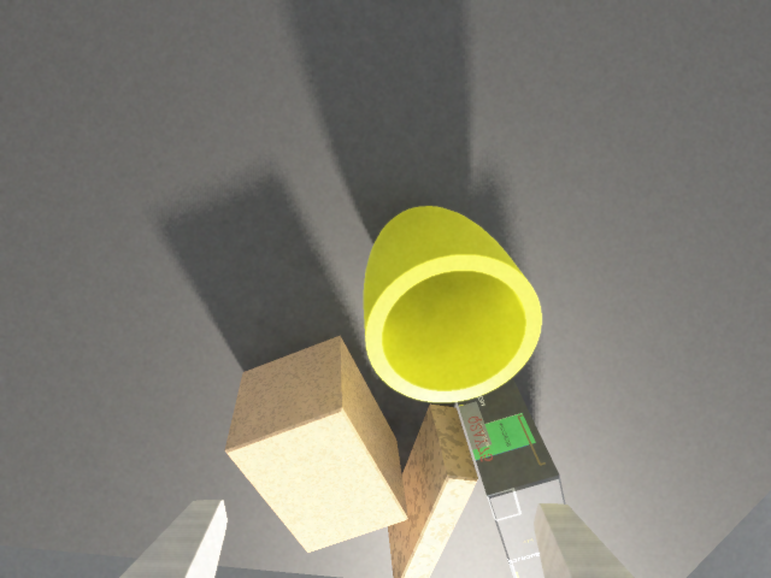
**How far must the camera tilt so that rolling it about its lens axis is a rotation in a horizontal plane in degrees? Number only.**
30

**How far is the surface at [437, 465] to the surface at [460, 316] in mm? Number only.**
65

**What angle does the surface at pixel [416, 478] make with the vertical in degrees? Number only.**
0

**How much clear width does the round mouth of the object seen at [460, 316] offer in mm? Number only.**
38

